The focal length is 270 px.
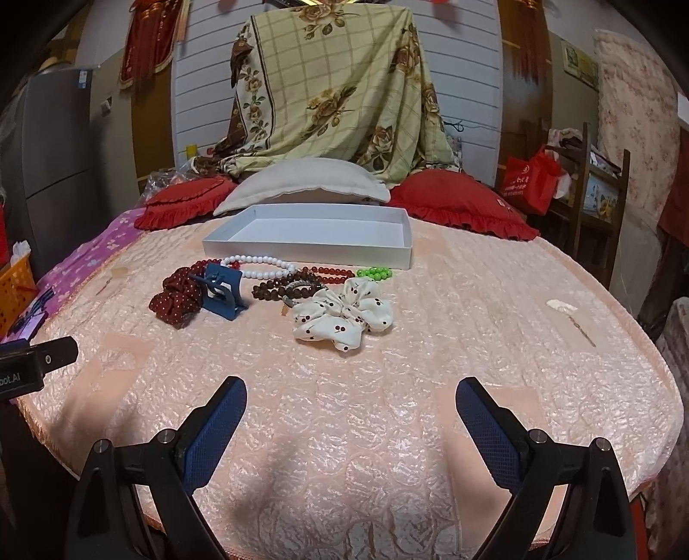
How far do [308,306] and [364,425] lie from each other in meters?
0.12

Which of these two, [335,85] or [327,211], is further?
[335,85]

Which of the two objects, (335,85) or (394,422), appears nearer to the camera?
(394,422)

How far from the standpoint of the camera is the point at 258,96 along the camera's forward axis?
2.875 feet

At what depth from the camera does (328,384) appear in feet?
0.68

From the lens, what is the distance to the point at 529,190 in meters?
0.88

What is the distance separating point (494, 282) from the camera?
34.5 centimetres

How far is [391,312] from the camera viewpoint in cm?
25.4

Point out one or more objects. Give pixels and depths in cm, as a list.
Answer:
- red shopping bag (528,181): 89.4 cm
- bed (431,366): 22.1 cm
- empty white box (310,250): 37.0 cm
- blue clip (222,291): 27.4 cm

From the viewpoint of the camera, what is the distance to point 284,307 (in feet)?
0.96

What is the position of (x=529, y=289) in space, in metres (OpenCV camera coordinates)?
(0.274, -0.024, 0.331)

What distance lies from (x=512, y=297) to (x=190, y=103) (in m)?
1.65

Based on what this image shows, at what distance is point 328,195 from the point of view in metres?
0.56

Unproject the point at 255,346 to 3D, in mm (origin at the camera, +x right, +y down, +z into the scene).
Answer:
(-87, 39, 240)

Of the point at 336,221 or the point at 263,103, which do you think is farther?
the point at 263,103

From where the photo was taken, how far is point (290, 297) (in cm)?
30.6

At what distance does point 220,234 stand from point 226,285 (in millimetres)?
226

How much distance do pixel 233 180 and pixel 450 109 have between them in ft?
3.55
